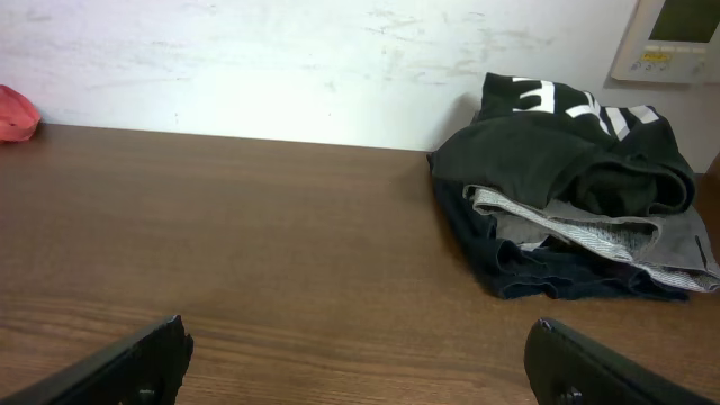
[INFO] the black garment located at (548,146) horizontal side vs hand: Right
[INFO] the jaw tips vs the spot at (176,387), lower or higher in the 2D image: Higher
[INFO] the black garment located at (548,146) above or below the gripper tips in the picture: Above
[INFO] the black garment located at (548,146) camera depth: 365mm
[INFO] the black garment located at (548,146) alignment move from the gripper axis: Right: 191mm; down: 30mm
